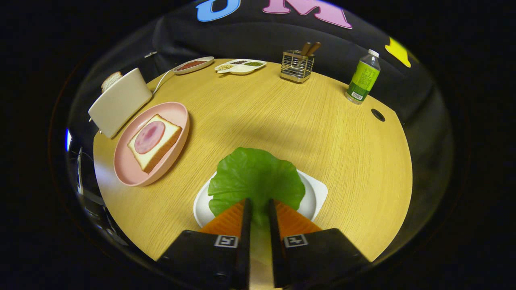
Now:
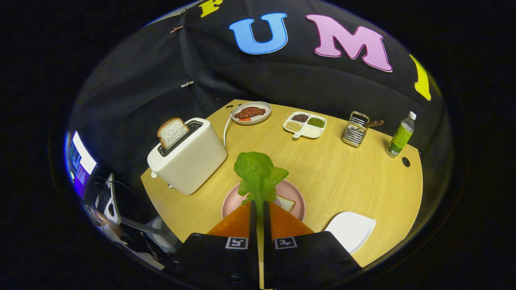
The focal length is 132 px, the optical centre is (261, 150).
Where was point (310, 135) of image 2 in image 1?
[240, 71]
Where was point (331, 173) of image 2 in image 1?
[248, 103]
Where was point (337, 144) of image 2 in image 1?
[272, 80]
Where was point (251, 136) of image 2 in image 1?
[182, 82]
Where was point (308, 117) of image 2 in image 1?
[247, 61]
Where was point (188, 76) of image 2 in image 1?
[153, 48]
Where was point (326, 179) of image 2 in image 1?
[238, 108]
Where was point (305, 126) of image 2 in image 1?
[238, 66]
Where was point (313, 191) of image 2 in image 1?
[214, 120]
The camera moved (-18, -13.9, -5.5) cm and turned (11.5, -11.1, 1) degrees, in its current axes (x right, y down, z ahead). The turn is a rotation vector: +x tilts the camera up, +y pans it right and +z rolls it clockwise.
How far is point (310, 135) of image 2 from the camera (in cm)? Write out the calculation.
Match in image 1: (240, 71)
Lens distortion: too large to triangulate
Depth ≈ 45.4 cm
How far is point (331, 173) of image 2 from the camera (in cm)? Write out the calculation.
Match in image 1: (248, 103)
Lens distortion: too large to triangulate
Depth ≈ 34.4 cm
